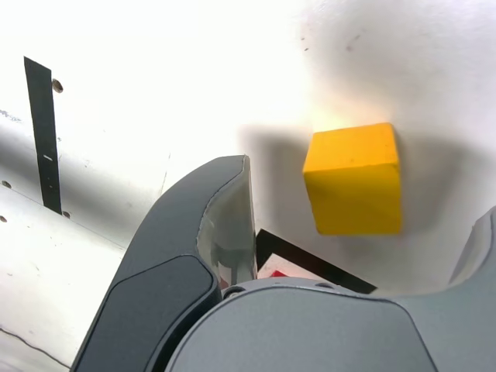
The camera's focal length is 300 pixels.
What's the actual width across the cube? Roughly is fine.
~40mm
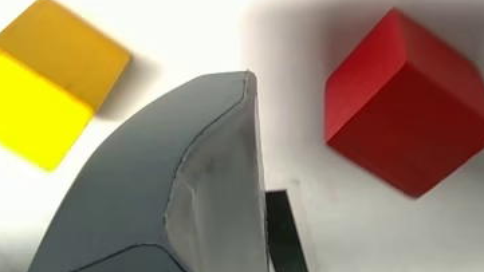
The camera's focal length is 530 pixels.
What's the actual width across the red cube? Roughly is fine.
~55mm
